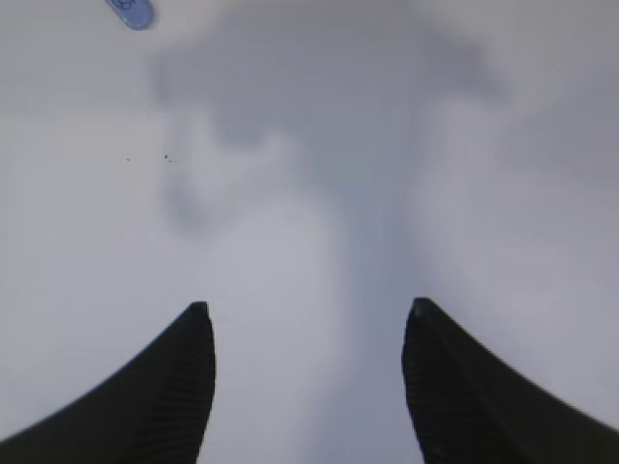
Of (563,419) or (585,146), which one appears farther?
(585,146)

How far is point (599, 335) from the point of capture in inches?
10.84

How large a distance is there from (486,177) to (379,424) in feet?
0.51

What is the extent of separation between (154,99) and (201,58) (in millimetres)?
31

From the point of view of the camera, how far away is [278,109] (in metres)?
0.24

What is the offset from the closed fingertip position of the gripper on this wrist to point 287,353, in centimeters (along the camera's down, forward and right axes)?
(5.4, 14.9, -1.2)

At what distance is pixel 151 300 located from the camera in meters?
0.26

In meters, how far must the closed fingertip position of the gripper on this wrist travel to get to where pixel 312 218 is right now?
0.14

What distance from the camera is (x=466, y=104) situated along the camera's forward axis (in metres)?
0.24

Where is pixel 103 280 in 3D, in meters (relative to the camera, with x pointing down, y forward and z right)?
(0.036, 0.257, -0.112)

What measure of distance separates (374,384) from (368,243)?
0.09 meters

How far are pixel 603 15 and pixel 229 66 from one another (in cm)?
18.8

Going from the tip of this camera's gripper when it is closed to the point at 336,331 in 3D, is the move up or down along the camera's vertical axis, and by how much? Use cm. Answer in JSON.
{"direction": "down", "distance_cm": 4.1}

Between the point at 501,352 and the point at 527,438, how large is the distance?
232mm

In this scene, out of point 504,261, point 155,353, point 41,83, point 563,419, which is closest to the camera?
point 563,419

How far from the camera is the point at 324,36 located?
0.773 ft

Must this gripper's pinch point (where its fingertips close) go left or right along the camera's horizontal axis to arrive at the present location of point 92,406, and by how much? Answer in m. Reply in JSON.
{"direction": "left", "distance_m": 0.033}

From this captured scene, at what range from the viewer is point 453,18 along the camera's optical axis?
0.24m

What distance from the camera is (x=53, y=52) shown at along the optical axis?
232 mm

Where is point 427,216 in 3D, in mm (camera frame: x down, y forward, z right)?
(1, 257, 63)

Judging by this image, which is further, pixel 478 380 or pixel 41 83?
pixel 41 83

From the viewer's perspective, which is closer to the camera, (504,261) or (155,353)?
(155,353)

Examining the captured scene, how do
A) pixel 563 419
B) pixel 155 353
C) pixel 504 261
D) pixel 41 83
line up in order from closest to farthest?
pixel 563 419 → pixel 155 353 → pixel 41 83 → pixel 504 261

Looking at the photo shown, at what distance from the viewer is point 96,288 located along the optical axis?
25.8 cm

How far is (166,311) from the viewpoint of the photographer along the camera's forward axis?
0.861 ft

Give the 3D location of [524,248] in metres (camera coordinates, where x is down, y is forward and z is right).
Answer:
(0.020, 0.263, 0.117)

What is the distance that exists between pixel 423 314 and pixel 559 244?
19.3cm
